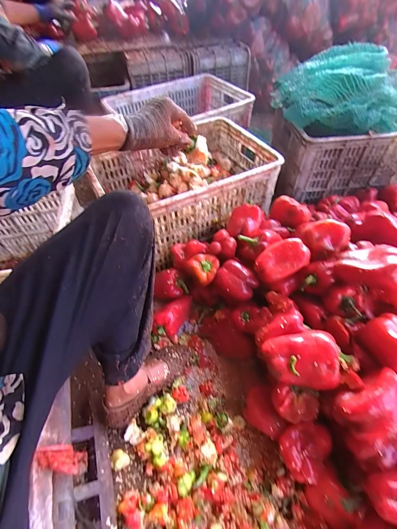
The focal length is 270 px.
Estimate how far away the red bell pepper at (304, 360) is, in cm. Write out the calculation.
Edge pixels: (262, 356), (348, 356)
Real size ≈ 16.1 cm
Size in pixels = 348 − 262 = 86 px
Depth = focal length × real size ÷ size in pixels = 270 × 16.1 ÷ 86 = 50.5 cm
